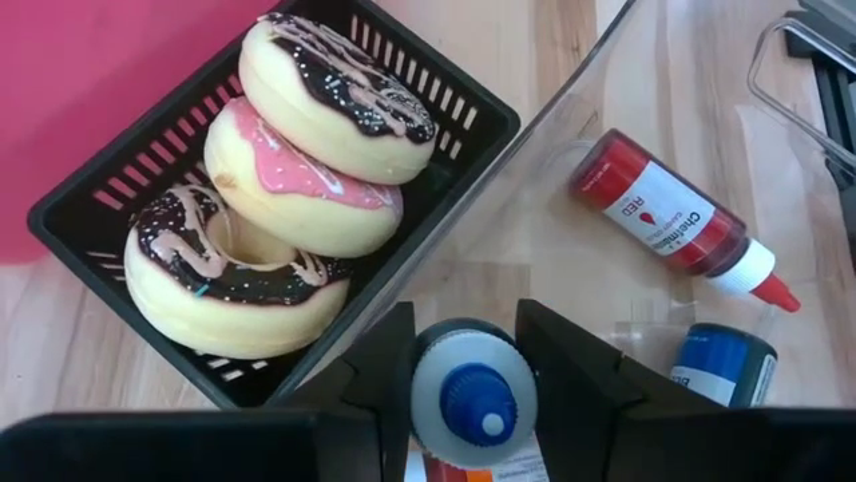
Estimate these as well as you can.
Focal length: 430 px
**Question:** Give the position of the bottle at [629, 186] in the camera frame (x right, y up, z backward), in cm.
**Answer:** (9.4, 2.7, -20.4)

